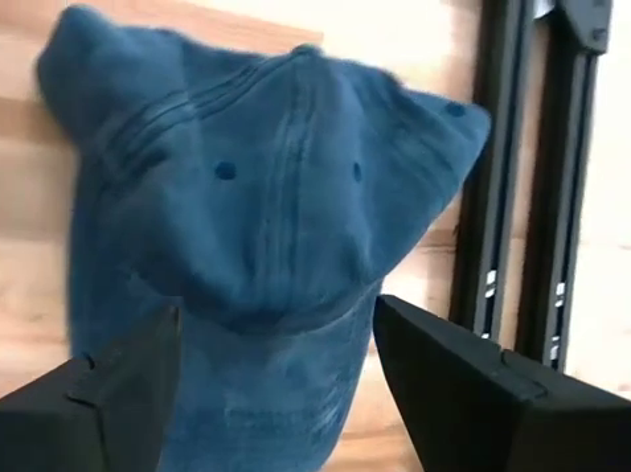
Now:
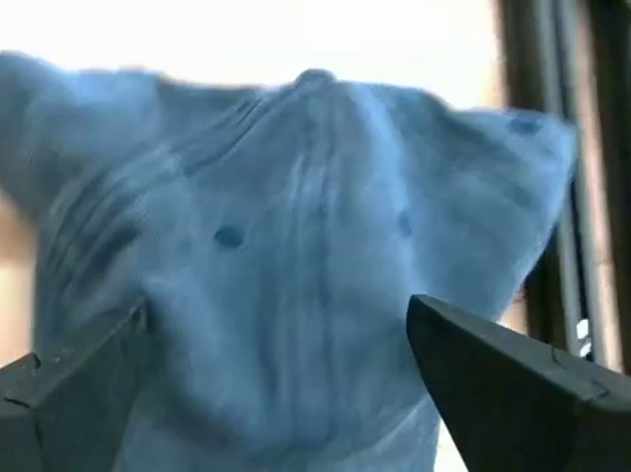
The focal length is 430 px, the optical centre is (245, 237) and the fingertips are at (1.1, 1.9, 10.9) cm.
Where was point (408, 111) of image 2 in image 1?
[370, 88]
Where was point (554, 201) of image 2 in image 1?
[467, 166]
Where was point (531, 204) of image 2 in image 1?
[449, 166]
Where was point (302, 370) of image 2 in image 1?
[273, 262]
